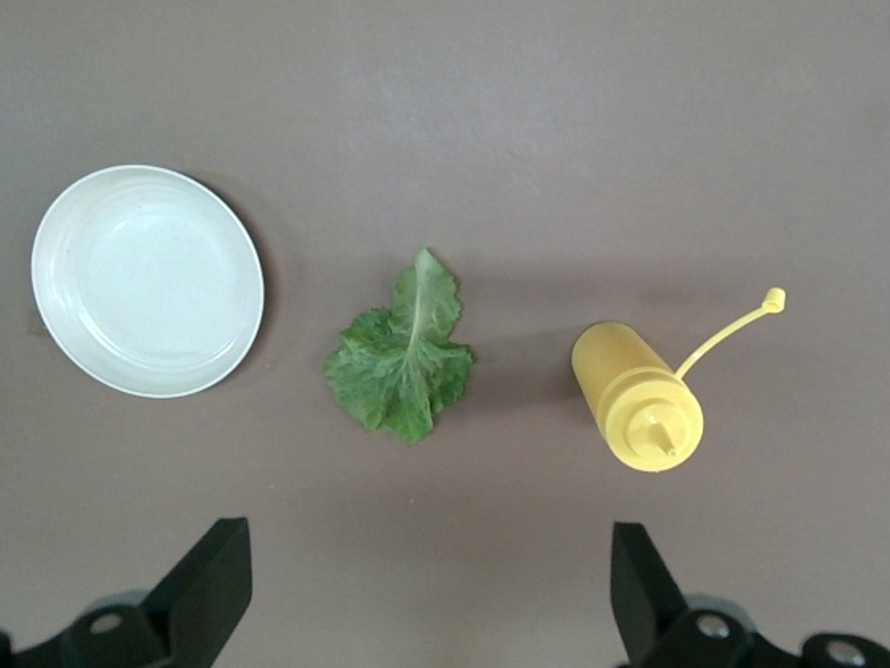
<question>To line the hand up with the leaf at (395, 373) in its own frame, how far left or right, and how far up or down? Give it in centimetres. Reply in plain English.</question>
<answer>The alignment correction needed for the leaf at (395, 373) in the gripper's frame is 5.7 centimetres left and 3.5 centimetres down.</answer>
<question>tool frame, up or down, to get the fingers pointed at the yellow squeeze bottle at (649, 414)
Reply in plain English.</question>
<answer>To aim directly at the yellow squeeze bottle at (649, 414), the end effector must shift, in its own frame, down.</answer>
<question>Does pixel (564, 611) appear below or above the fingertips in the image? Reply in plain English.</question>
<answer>Pixel (564, 611) appears below the fingertips in the image.</answer>
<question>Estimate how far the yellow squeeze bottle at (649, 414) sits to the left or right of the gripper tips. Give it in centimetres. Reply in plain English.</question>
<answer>The sideways correction needed to align the end effector with the yellow squeeze bottle at (649, 414) is 11.7 centimetres right.</answer>
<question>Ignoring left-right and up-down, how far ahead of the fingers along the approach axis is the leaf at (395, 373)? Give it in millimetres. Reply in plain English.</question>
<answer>The leaf at (395, 373) lies ahead of the gripper tips, along the gripper axis, by 369 millimetres.</answer>
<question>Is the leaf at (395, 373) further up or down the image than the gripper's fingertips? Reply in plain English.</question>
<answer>In the image, the leaf at (395, 373) appears further up.</answer>
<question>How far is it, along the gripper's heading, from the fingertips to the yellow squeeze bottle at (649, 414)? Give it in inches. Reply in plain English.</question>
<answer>Projected onto the approach axis, the distance from the fingertips to the yellow squeeze bottle at (649, 414) comes to 8.2 inches.</answer>
